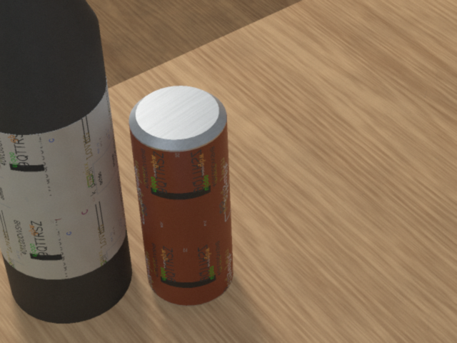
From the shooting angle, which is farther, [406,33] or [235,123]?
[406,33]

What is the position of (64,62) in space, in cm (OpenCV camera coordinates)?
(-8.0, -5.3, 53.3)

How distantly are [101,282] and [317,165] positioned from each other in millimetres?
187

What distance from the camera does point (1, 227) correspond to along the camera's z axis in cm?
61.6

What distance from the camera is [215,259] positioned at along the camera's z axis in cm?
63.6

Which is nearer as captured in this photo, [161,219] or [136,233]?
[161,219]

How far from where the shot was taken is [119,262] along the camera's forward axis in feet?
2.131

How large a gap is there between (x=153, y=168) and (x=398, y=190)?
0.697 ft

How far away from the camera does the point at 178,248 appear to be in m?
0.622

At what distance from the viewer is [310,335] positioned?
2.108 ft

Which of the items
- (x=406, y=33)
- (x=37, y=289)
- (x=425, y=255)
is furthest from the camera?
(x=406, y=33)

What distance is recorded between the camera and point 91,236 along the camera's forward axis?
0.614 m

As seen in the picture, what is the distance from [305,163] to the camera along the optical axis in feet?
2.465

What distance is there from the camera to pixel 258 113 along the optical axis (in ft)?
2.598

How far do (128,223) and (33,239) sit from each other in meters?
0.117

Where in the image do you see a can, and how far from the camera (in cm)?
(183, 194), 59.2 cm

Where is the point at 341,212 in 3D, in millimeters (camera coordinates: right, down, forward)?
(74, 27, 716)

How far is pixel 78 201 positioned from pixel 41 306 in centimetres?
8.9
